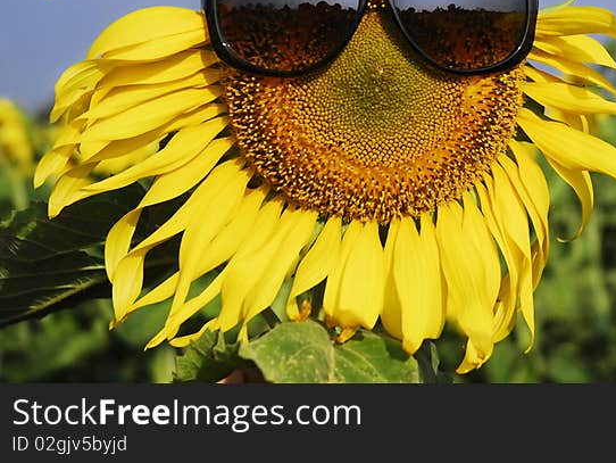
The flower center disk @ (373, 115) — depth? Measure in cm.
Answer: about 72.2 centimeters
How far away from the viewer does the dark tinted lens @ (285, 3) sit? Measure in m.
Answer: about 0.703 meters
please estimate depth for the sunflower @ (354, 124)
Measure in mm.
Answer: about 722 millimeters
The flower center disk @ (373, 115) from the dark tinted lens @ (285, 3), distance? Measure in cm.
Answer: about 6.3 centimeters
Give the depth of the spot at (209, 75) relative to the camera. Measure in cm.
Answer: about 71.9 centimeters
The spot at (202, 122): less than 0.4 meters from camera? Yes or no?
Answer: no
